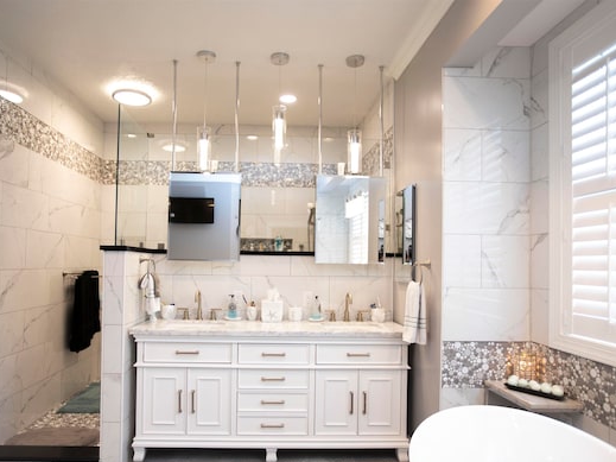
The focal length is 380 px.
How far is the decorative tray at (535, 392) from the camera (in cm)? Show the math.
Endpoints: (506, 388), (565, 397)
Actual size ≈ 29.7 cm
Size in pixels = √((565 - 506)² + (397 - 388)²) = 60 px
Depth = focal length · actual size / size in pixels = 380 · 29.7 / 60 = 188.1 cm
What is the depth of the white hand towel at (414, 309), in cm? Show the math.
Endpoints: (414, 281), (414, 343)
Actual size ≈ 37.7 cm
Size in pixels = 343 - 281 = 62 px
Depth = focal length · actual size / size in pixels = 380 · 37.7 / 62 = 231.1 cm
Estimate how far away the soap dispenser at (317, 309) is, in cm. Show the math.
Endpoints: (318, 295), (315, 321)
Actual size ≈ 19.8 cm
Size in pixels = √((318 - 315)² + (321 - 295)²) = 26 px
Depth = focal length · actual size / size in pixels = 380 · 19.8 / 26 = 289.4 cm
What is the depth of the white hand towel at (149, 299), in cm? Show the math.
Endpoints: (145, 273), (155, 320)
Actual size ≈ 32.8 cm
Size in pixels = √((155 - 145)² + (320 - 273)²) = 48 px
Depth = focal length · actual size / size in pixels = 380 · 32.8 / 48 = 259.7 cm
